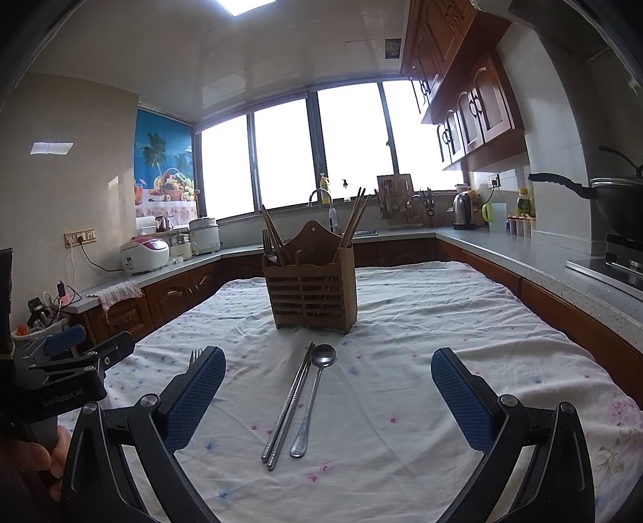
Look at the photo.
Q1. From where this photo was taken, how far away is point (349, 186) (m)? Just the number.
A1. 2.05

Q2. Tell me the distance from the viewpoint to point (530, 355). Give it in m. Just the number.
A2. 0.22

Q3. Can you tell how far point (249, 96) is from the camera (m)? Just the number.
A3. 1.87

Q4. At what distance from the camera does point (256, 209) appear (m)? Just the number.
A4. 2.24

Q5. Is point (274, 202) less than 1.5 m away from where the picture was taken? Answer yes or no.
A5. No.

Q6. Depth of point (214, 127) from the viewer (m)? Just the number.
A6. 2.13

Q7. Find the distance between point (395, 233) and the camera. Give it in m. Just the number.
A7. 1.48

